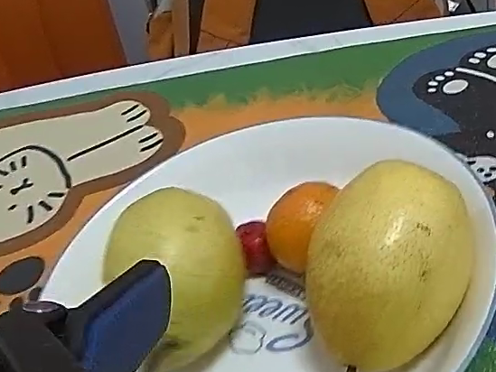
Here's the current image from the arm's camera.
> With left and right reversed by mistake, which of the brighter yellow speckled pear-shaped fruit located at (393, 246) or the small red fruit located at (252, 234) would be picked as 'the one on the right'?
The small red fruit
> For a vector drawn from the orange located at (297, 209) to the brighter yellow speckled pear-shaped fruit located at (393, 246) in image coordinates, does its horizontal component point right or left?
Right
